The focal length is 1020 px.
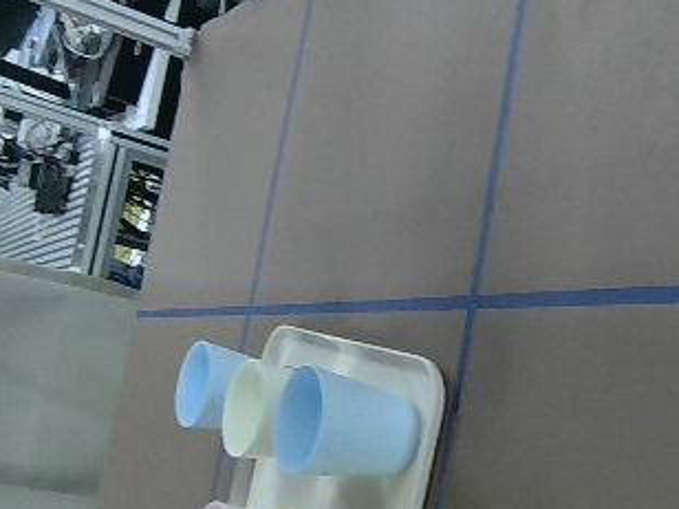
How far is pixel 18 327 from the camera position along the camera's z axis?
1883 mm

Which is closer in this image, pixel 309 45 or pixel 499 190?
pixel 499 190

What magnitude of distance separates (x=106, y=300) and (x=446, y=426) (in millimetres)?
1355

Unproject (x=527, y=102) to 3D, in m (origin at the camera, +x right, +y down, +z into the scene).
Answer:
(0.129, -0.104, 0.696)

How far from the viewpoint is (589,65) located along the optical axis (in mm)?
646

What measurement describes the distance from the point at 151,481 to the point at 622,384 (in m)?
0.769

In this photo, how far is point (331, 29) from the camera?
1039 millimetres

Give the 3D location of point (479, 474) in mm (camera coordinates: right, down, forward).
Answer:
(89, 141, 641)

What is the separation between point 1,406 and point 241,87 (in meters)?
0.929

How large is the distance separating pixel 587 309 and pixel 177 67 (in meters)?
1.623

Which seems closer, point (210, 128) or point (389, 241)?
point (389, 241)

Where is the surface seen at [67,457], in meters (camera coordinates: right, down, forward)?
(-0.502, 0.377, 1.920)

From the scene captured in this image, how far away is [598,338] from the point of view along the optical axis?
1.888 ft

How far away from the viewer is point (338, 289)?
0.884m

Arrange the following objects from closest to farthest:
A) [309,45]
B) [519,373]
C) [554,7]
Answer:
[519,373] < [554,7] < [309,45]

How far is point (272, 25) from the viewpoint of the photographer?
1.198 metres

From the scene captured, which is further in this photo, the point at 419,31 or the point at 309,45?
the point at 309,45

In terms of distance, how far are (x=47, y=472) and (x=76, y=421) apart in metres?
0.104

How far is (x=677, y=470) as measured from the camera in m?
0.497

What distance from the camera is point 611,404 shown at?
55.1cm

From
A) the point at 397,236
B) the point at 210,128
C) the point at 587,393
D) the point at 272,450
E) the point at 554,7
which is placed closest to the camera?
the point at 587,393

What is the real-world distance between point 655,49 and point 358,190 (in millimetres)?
353

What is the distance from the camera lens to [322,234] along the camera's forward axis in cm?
93.8
